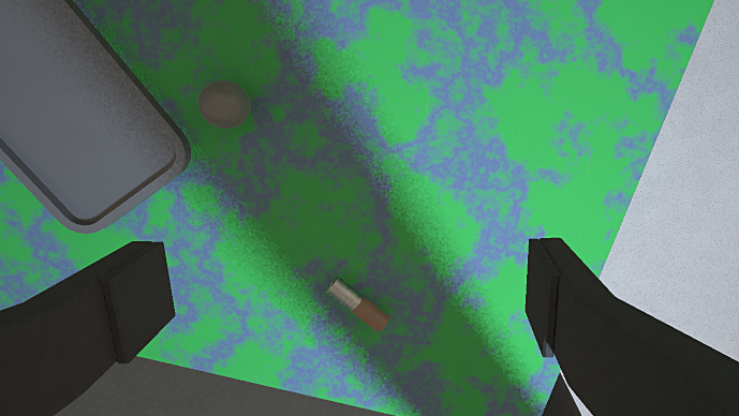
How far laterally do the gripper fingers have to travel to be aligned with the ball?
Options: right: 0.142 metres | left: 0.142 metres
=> left: 0.142 metres
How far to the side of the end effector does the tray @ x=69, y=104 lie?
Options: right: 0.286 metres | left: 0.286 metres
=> left: 0.286 metres
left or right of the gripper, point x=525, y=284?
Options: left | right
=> right
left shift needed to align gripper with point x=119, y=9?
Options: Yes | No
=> Yes
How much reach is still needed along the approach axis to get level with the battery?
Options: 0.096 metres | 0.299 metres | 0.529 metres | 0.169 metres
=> 0.299 metres
